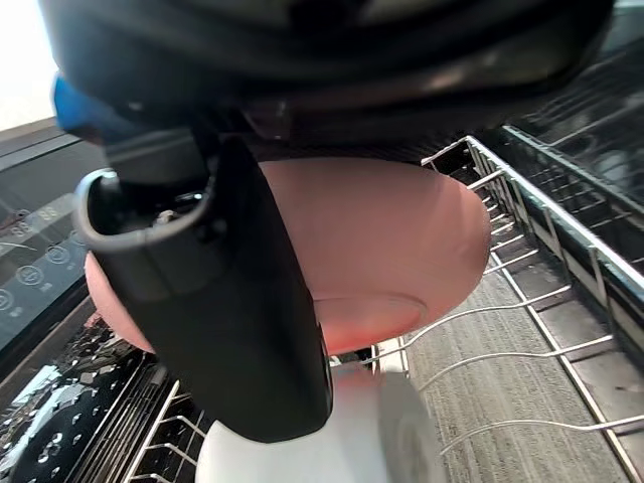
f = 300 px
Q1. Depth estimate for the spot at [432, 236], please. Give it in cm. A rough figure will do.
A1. I'd say 9 cm.

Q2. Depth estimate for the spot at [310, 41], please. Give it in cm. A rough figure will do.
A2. I'd say 4 cm.

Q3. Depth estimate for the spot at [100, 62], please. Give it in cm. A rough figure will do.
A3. I'd say 4 cm.

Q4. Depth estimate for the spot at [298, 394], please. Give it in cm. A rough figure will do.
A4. I'd say 7 cm.

